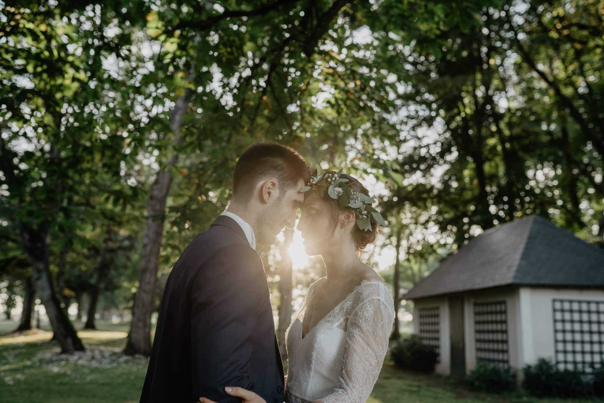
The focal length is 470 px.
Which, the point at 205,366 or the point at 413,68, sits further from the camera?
the point at 413,68

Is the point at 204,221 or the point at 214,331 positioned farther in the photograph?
the point at 204,221

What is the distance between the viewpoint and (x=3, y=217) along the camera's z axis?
27328 millimetres

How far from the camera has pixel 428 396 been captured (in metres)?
14.8

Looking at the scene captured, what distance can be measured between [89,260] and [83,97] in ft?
111

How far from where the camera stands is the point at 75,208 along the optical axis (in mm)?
7750

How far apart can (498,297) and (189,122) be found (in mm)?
14210

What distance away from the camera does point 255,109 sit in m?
8.88

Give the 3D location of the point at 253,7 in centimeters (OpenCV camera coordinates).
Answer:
(-83, -336, 816)

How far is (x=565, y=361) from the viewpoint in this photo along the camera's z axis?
16.0 metres

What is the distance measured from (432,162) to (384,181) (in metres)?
20.9

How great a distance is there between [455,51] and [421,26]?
3.99 m

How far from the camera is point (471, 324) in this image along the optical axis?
64.3ft

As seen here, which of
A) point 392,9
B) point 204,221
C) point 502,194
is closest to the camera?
point 392,9

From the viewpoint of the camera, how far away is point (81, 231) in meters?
8.52

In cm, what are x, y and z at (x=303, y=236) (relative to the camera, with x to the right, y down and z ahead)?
(1, 30, 400)

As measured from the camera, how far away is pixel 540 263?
1698 cm

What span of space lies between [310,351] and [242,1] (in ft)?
21.1

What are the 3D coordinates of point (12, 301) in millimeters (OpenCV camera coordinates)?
(-40756, 14139, 66500)

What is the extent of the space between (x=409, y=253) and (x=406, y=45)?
23.1 meters

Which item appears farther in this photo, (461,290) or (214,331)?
(461,290)

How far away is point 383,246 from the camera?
93.1 ft

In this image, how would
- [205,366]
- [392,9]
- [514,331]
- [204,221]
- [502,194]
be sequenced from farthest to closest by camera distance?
[502,194], [514,331], [204,221], [392,9], [205,366]
